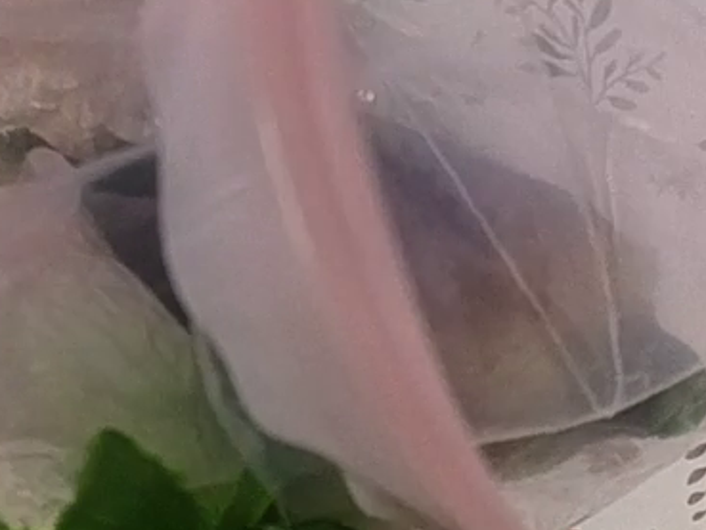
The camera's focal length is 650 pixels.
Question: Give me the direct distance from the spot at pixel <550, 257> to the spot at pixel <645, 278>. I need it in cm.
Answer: My estimate is 2.5 cm.

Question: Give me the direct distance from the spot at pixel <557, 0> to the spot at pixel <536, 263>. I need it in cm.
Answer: My estimate is 7.6 cm.

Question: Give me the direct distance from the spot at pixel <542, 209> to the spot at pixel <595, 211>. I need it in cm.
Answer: My estimate is 1.4 cm.

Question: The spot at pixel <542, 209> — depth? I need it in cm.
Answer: Close to 15.6 cm.

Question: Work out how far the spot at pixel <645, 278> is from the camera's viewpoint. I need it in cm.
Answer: About 14.8 cm.

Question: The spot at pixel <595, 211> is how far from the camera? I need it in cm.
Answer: Roughly 15.4 cm.

